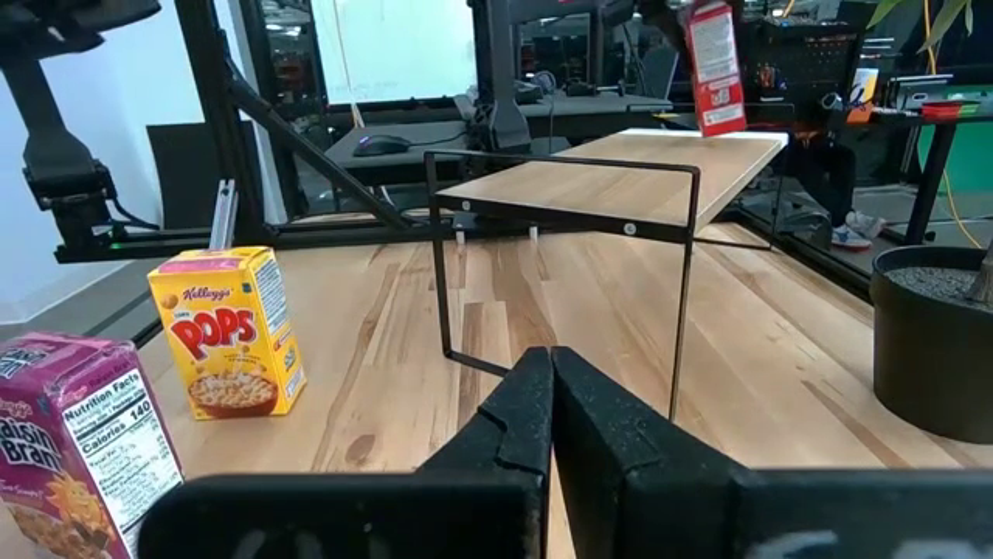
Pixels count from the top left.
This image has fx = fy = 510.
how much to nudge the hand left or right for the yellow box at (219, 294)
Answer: Left 20.6 cm.
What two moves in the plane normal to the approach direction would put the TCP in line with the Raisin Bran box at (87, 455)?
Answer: Left 20.3 cm, down 10.0 cm.
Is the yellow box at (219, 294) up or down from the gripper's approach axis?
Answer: Down.
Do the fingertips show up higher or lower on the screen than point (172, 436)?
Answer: Higher.
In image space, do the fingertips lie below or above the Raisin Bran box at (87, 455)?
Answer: Above.
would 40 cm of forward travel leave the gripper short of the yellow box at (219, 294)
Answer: No.
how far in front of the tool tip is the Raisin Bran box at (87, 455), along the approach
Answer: 9.0 cm.
